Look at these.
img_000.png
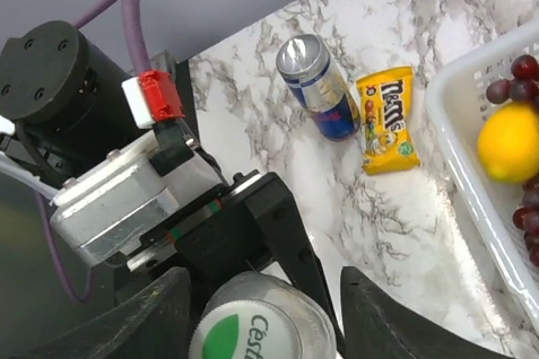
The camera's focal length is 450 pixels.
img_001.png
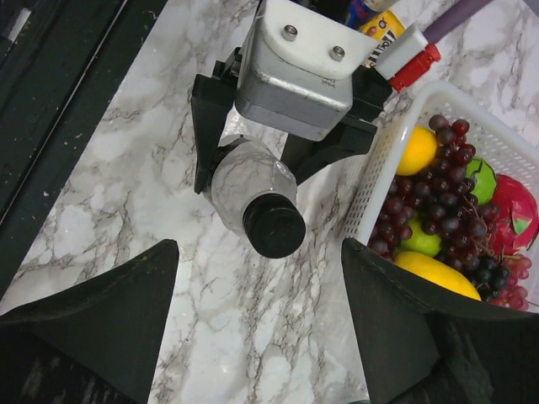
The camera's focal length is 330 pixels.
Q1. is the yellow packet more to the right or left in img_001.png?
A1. right

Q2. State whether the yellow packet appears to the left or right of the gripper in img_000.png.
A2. right

